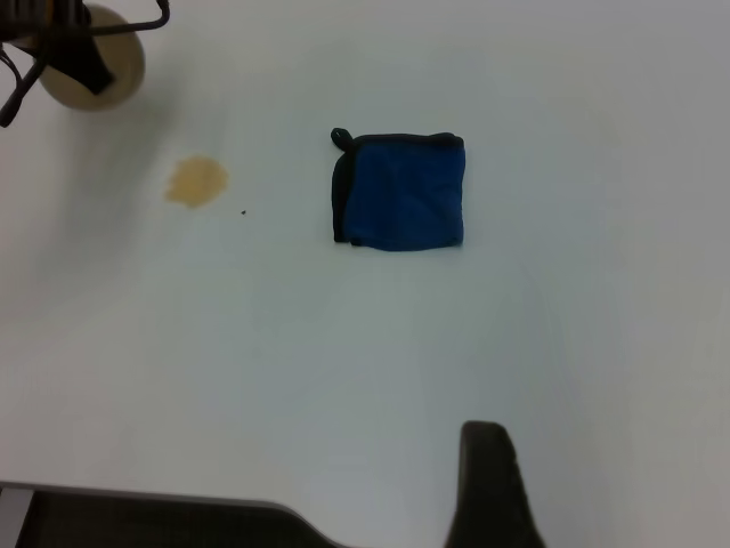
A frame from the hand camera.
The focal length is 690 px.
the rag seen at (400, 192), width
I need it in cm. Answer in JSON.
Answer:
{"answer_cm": 10.8}
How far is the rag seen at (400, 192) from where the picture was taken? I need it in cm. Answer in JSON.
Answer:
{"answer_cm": 57.7}
